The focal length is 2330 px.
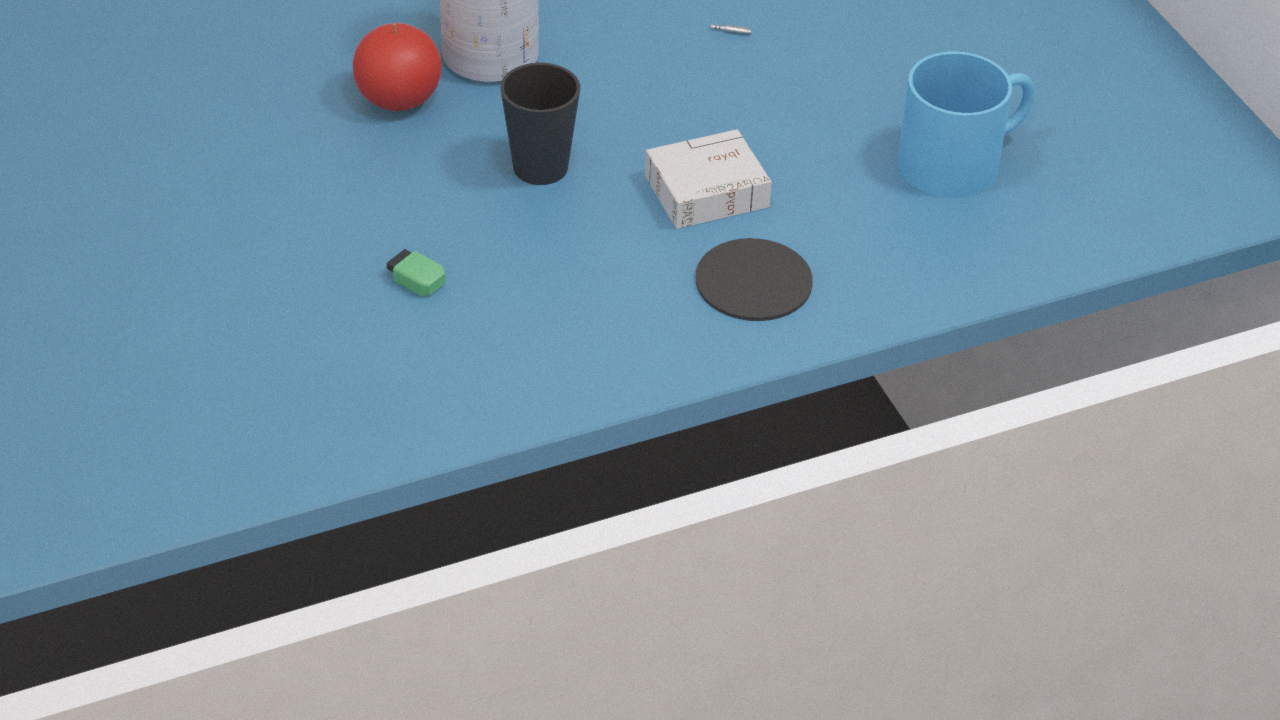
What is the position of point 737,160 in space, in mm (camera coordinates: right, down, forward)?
(80, -165, 1925)

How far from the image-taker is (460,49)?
2.01 meters

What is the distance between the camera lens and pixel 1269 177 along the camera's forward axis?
1974 millimetres

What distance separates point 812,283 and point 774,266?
0.04 m

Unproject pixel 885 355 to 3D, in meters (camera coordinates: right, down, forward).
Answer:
(0.191, -0.004, 1.820)

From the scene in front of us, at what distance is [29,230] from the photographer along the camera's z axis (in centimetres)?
188.3

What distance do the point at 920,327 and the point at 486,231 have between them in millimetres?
360

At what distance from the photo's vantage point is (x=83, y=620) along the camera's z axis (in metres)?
2.67

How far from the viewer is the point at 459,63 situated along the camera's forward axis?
202.5 cm

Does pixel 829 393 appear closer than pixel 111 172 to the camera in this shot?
No

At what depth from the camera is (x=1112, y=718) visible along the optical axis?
1.59 m

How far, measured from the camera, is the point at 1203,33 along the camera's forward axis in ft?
6.82

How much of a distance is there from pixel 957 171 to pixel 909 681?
59.6 centimetres

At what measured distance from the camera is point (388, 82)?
1.96 metres

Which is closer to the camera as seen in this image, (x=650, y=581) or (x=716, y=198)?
(x=650, y=581)

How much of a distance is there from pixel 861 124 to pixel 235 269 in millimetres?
551
